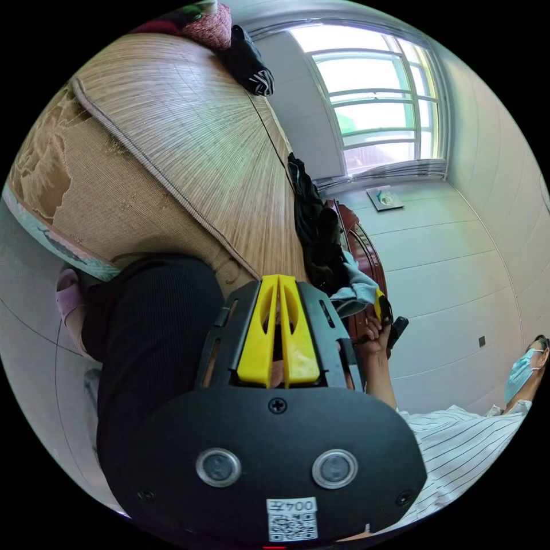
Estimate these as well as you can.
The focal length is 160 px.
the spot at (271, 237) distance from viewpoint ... 15.4 inches
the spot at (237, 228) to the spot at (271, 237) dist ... 6.0 inches
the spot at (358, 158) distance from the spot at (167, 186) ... 110.1 inches
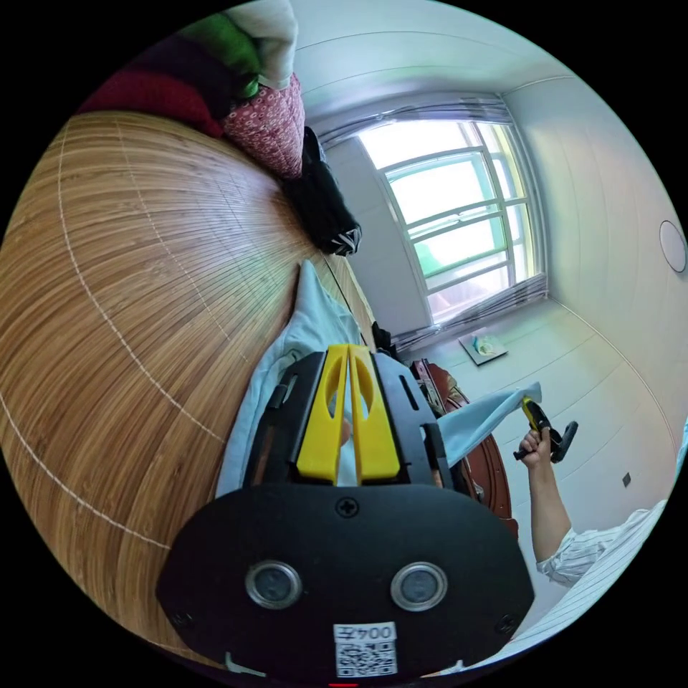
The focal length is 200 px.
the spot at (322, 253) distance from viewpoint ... 22.8 inches
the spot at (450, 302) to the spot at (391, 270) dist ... 36.9 inches
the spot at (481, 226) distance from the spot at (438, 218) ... 22.2 inches
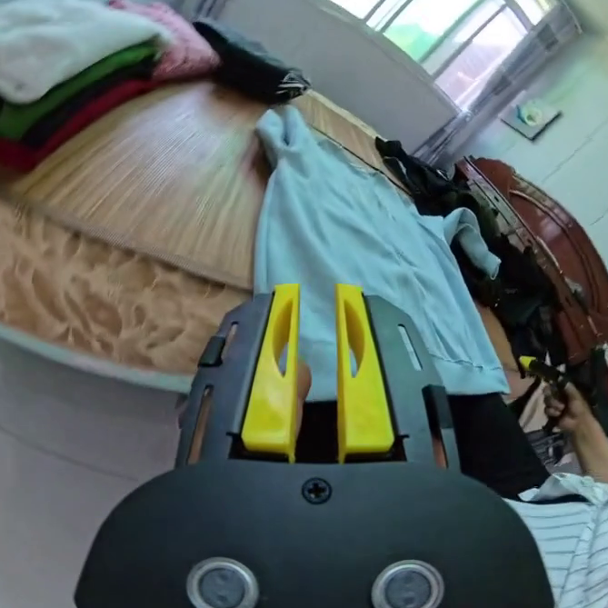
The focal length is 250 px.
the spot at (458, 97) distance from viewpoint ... 65.8 inches
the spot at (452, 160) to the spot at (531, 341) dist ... 86.5 inches
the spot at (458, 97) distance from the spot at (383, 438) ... 117.2 inches
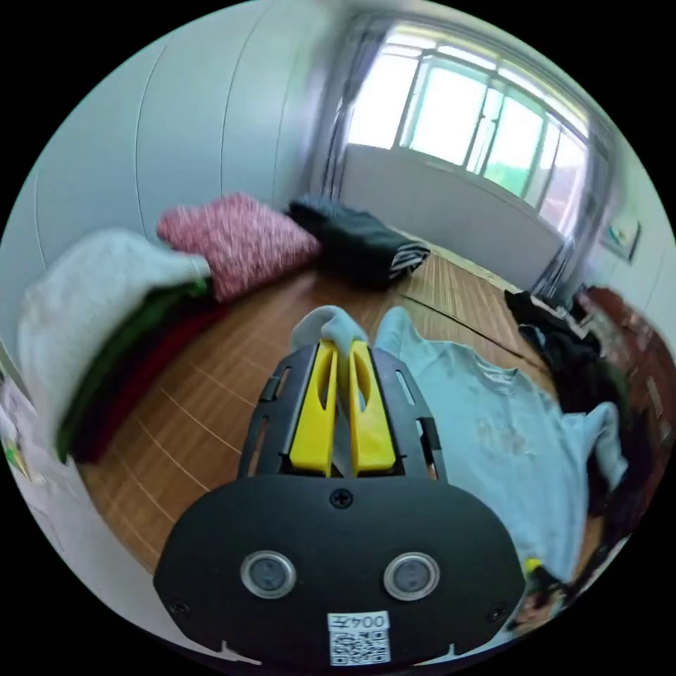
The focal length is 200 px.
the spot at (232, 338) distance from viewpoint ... 15.0 inches
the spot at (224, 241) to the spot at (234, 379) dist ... 11.3 inches
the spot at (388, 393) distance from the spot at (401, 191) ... 83.2 inches
